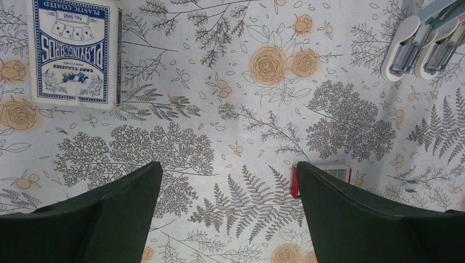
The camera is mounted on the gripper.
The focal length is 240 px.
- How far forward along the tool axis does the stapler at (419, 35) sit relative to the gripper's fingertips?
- approximately 15.6 cm
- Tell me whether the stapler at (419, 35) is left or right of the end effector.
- right
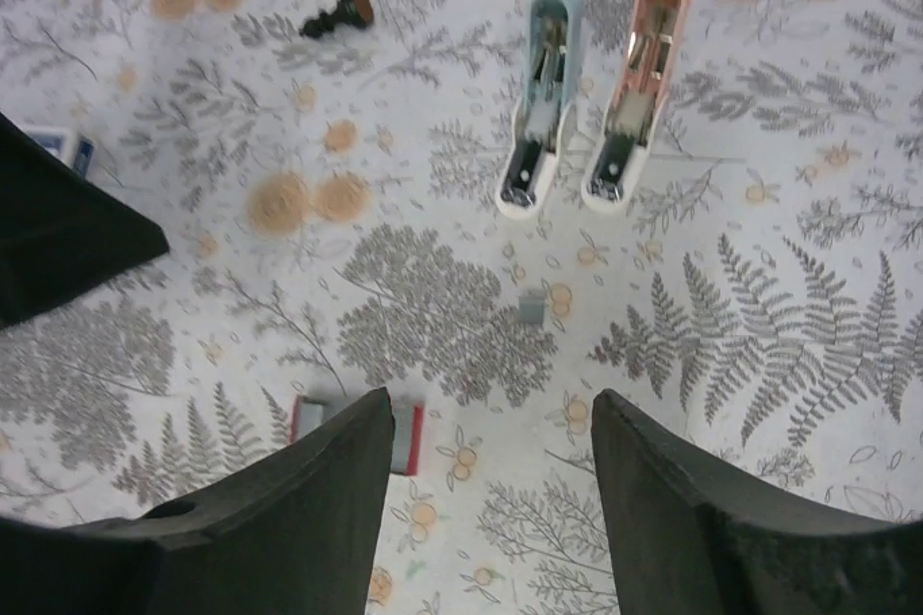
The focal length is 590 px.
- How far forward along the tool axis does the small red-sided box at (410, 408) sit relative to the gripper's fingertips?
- approximately 8.1 cm
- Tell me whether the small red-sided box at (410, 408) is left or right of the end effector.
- left
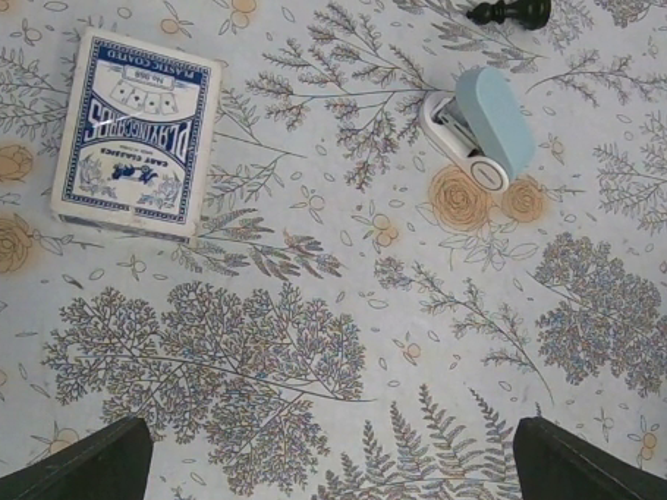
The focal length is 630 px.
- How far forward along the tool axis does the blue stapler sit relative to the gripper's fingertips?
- approximately 21.6 cm
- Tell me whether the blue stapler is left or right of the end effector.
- right
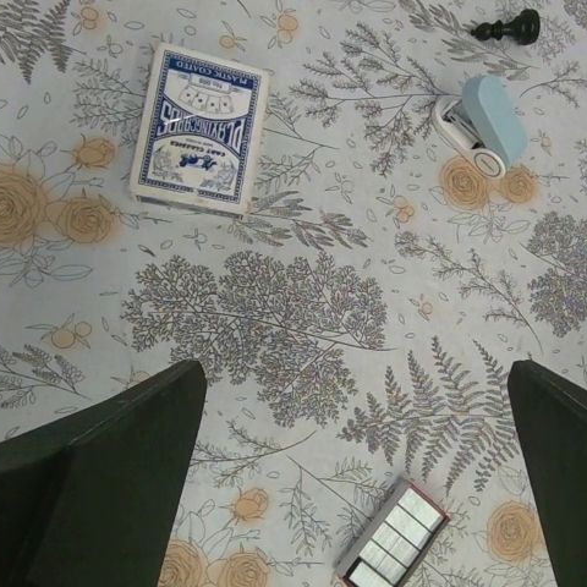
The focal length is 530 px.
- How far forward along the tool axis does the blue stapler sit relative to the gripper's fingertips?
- approximately 21.8 cm
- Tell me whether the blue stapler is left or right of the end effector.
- right
